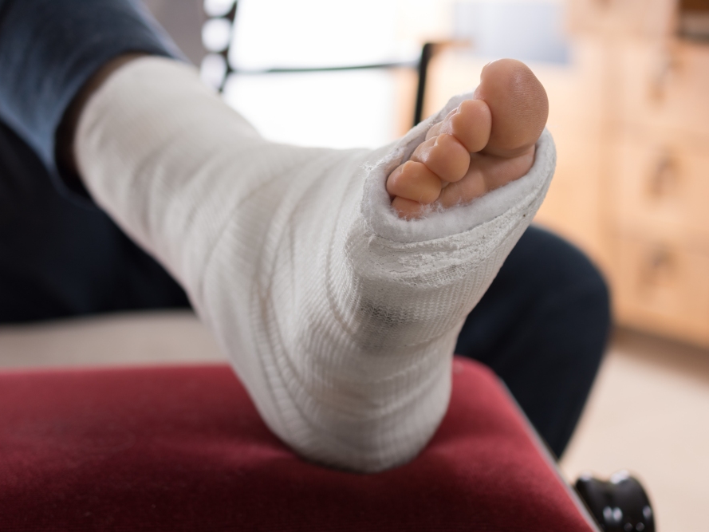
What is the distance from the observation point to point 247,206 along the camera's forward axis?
1.50 ft

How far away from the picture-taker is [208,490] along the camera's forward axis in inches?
15.4

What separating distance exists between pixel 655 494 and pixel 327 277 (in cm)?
94

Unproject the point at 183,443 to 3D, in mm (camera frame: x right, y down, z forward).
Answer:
(-111, 114, 447)

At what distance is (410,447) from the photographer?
1.47 feet

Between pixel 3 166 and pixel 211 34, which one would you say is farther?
pixel 211 34

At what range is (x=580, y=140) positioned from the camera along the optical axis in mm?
1706

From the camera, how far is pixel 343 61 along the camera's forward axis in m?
2.19

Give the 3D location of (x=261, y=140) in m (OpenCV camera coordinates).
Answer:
(-0.07, -0.09, 0.49)

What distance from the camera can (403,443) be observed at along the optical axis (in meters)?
0.44

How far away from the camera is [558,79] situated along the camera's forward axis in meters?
1.75

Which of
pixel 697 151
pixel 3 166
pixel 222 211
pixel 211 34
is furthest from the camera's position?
pixel 697 151

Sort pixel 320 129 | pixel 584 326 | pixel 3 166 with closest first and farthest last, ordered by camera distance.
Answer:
pixel 584 326 → pixel 3 166 → pixel 320 129

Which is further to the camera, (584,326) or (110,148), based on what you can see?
(584,326)

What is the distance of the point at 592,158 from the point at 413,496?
1.46 metres

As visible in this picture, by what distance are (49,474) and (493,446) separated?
273 mm

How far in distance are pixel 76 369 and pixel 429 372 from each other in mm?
304

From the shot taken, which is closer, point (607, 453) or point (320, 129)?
point (607, 453)

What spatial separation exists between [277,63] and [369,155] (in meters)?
1.77

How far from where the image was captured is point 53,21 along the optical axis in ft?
1.81

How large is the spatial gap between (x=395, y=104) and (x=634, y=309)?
107 centimetres

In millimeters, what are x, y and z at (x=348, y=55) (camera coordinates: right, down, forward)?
(-18, -678, 2240)

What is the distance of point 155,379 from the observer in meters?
0.54
